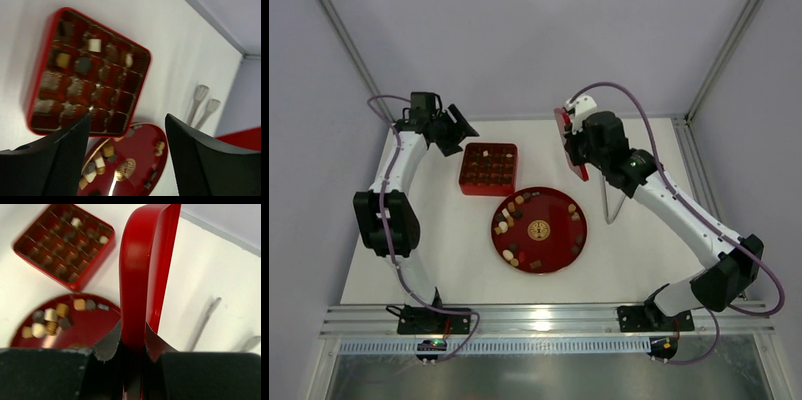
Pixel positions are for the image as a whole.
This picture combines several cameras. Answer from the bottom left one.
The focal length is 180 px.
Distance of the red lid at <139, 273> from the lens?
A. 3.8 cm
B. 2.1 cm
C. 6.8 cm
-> C. 6.8 cm
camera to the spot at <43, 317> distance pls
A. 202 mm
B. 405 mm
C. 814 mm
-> B. 405 mm
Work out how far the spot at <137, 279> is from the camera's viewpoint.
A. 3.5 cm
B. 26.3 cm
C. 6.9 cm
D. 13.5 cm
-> C. 6.9 cm
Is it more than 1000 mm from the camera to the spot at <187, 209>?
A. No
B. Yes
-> A. No
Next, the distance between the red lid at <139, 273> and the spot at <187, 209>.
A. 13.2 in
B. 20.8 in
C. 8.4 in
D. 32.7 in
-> B. 20.8 in
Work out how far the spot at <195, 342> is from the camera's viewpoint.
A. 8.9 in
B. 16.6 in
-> B. 16.6 in
